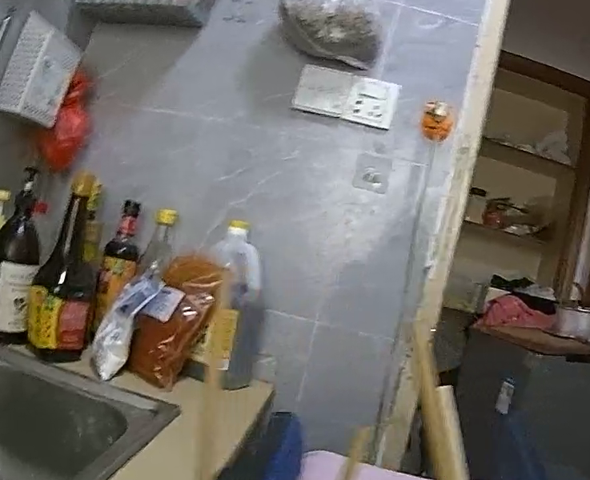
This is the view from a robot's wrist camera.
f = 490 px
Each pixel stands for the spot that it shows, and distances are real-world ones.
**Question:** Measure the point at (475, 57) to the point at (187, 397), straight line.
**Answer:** 0.748 m

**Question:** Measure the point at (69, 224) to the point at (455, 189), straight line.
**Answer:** 0.626 m

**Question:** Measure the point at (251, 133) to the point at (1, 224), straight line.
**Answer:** 0.460 m

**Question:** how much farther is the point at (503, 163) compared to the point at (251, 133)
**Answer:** 1.283 m

